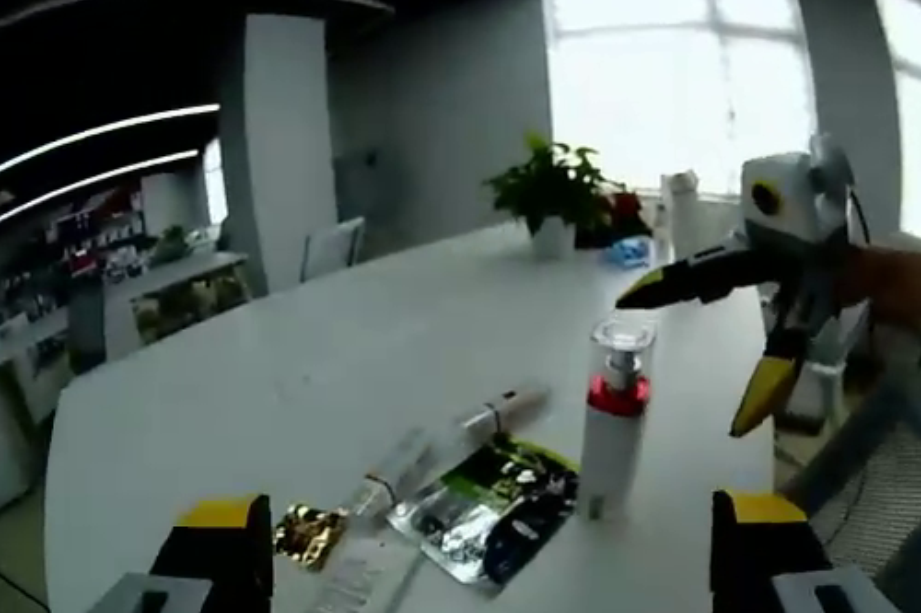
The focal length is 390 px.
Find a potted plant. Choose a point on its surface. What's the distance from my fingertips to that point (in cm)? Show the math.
Where the fingertips would meet: pixel (470, 481), depth ≈ 12.4 cm
Potted plant: pixel (551, 190), depth ≈ 103.3 cm
Ahead = object depth - fingertip depth = 103.3 - 12.4 = 90.9 cm
Right of the fingertips ≈ 20.9 cm
Down from the fingertips ≈ -44.5 cm
Distance = √(ahead² + right² + down²) = √(90.9² + 20.9² + (-44.5)²) = 103.3 cm
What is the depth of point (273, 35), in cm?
184.2
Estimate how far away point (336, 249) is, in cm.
131.8
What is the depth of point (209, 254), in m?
2.464
